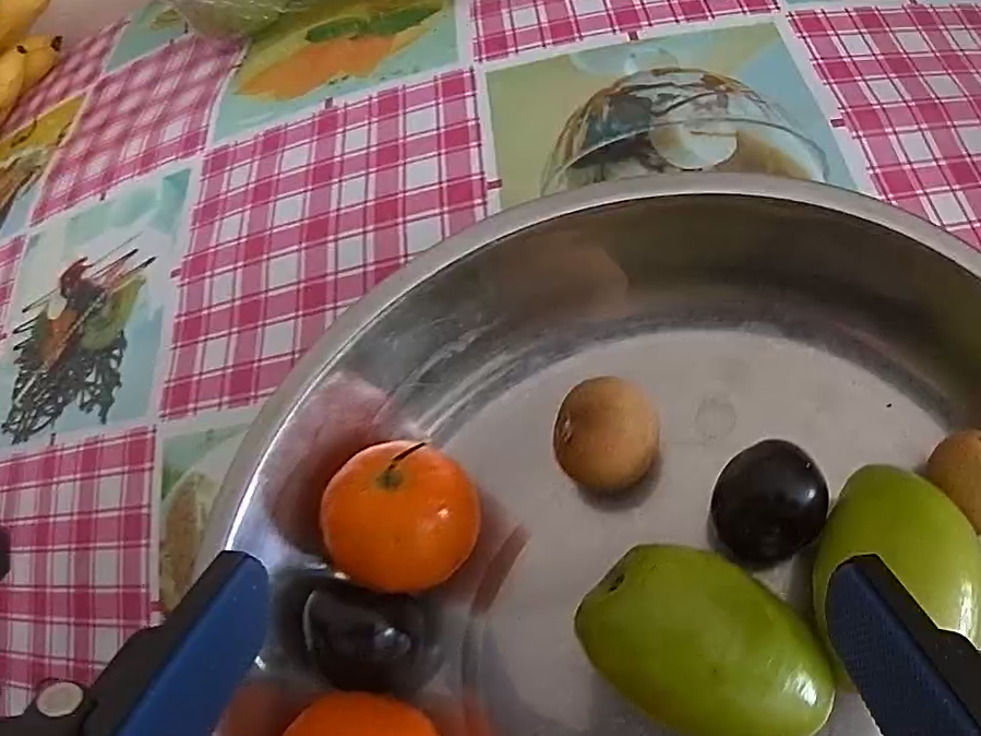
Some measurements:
Question: What's the camera's distance to the small round brown fruit located at (x=606, y=425)?
Options: 3.3 in | 10.8 in | 6.0 in
Answer: 6.0 in

Question: The small round brown fruit located at (x=606, y=425) width?
Options: 1.0 in | 2.8 in | 1.4 in | 2.0 in
Answer: 1.0 in

Question: What depth would a depth sensor at the camera report for the steel bowl?
Options: 27.7 in | 6.7 in | 10.8 in | 17.3 in
Answer: 6.7 in

